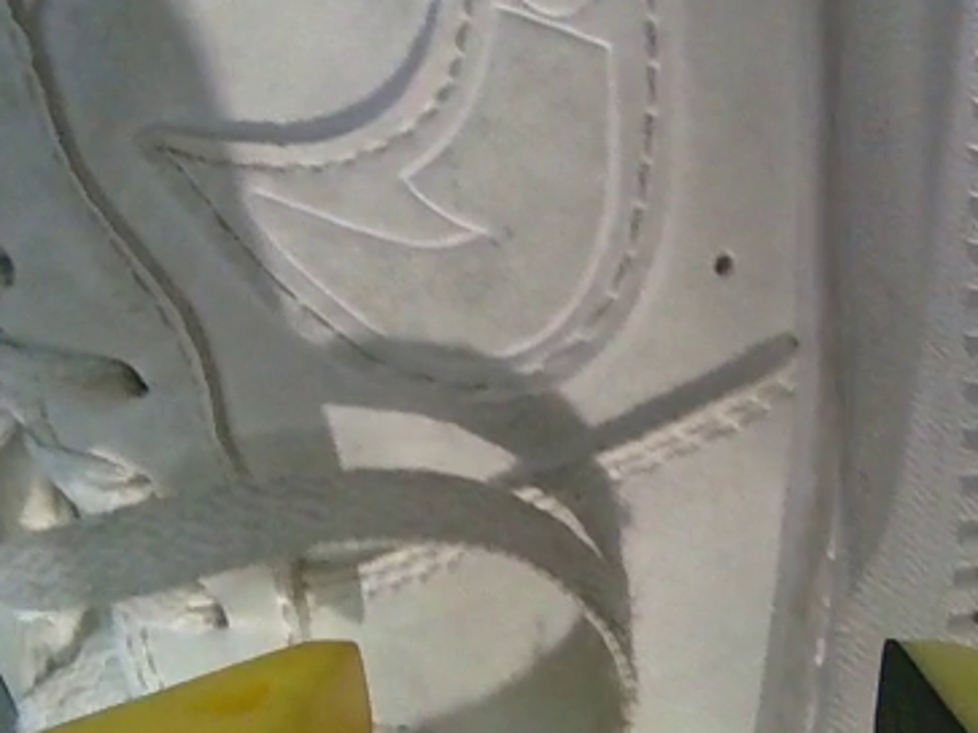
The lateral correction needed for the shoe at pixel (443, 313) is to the left.
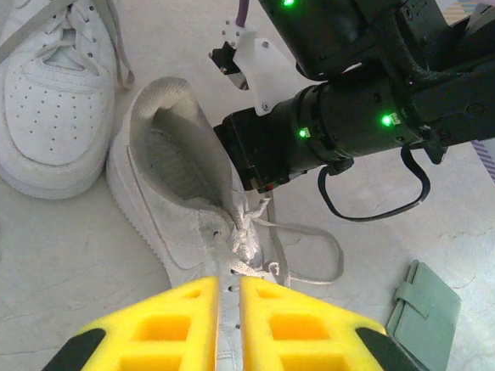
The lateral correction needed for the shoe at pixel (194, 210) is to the left.
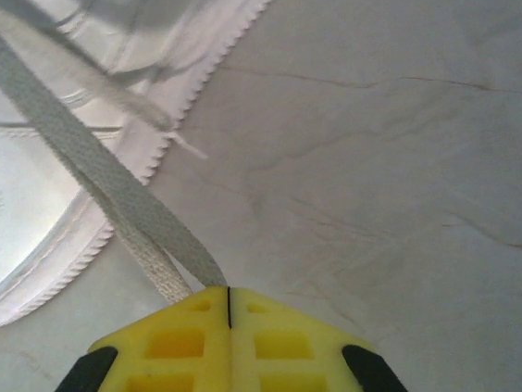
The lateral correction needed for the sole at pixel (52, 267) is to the left.
